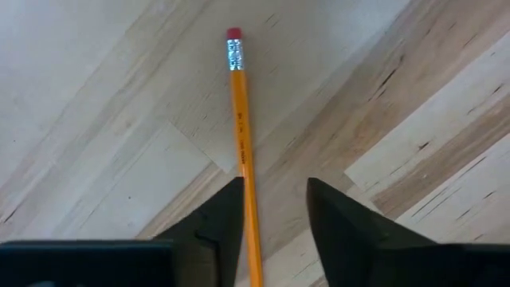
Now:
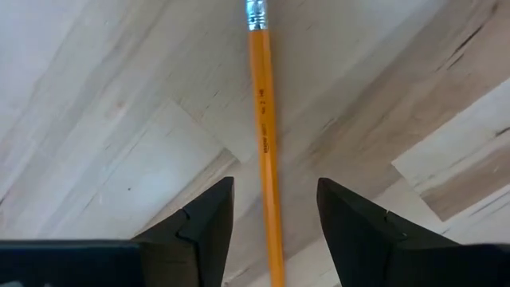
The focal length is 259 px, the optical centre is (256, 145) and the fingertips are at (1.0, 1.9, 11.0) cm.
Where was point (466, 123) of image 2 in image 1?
[396, 140]
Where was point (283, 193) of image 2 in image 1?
[258, 200]
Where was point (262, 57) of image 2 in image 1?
[239, 89]
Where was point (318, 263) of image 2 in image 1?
[290, 264]
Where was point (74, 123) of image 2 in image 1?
[89, 140]
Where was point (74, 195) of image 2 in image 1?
[82, 203]
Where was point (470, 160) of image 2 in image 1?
[404, 169]
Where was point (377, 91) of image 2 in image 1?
[326, 116]
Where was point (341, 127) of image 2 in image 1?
[302, 144]
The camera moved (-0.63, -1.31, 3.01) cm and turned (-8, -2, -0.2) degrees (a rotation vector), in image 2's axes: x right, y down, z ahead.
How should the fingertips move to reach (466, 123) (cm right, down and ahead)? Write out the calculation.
Same point in image 1: (396, 140)
Lens distortion: small
With the camera's turn undone = (396, 140) rotated by (8, 2, 0.2) degrees = (410, 104)
Disparity in x = 410 - 466 = -56 px
Pixels from centre = 410 - 256 = 154 px
Depth = (focal length · move right - pixels from centre · move ahead) / disparity = (259 · (-0.63) - 154 · 3.01) / (-56) = (-163.17 - 463.54) / (-56) = -626.71 / (-56) = 11.2 cm
Right of the camera = (x - centre x) · depth / focal length = (466 - 256) · 11.2 / 259 = 9.1 cm
Down from the camera = (y - centre y) · depth / focal length = (123 - 145) · 11.2 / 259 = -1.0 cm
Offset = (right, down, depth) - fingertips = (9.1, -1.0, 11.2) - (1.0, 1.9, 11.0) = (8.1, -2.9, 0.2) cm
Between the fingers? no
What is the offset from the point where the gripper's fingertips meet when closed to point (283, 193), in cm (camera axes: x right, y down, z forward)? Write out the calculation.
Same point in image 1: (258, 200)
Lens distortion: small
With the camera's turn undone = (258, 200) rotated by (8, 2, 0.2) degrees = (267, 163)
Disparity in y = 163 - 193 = -30 px
Pixels from centre = 163 - 145 = 18 px
Depth = (focal length · move down - pixels from centre · move ahead) / disparity = (259 · (-1.31) - 18 · 3.01) / (-30) = (-339.29 - 54.18) / (-30) = -393.47 / (-30) = 13.1 cm
Right of the camera = (x - centre x) · depth / focal length = (283 - 256) · 13.1 / 259 = 1.4 cm
Down from the camera = (y - centre y) · depth / focal length = (193 - 145) · 13.1 / 259 = 2.4 cm
Offset = (right, down, depth) - fingertips = (1.4, 2.4, 13.1) - (1.0, 1.9, 11.0) = (0.4, 0.5, 2.1) cm
Between the fingers? no
